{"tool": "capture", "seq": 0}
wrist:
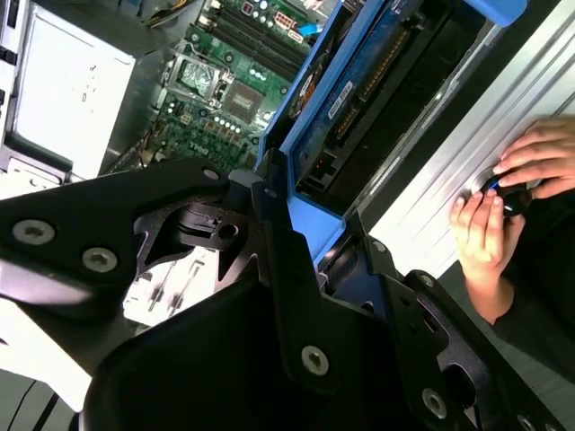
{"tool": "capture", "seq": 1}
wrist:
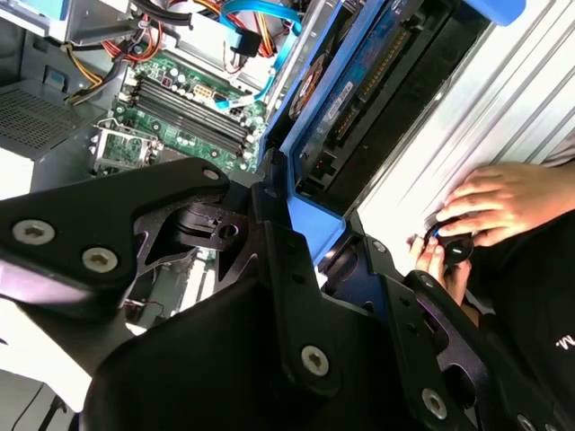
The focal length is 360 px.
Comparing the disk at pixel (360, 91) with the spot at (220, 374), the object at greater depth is the disk at pixel (360, 91).
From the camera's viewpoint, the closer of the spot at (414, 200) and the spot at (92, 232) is the spot at (92, 232).
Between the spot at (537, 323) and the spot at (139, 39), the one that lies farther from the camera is the spot at (537, 323).
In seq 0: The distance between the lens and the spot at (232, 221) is 10.9 centimetres.
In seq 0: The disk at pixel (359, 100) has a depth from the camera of 12.4 centimetres.
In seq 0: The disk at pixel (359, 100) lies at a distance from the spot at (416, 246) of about 50.7 centimetres.
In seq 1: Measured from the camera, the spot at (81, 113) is 39.2 centimetres away.
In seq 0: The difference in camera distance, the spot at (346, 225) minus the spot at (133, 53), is -15.3 centimetres.
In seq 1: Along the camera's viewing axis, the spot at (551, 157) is 48.1 centimetres out.
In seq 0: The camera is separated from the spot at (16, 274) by 6.0 centimetres.
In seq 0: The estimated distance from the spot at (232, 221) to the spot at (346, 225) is 5.1 centimetres.
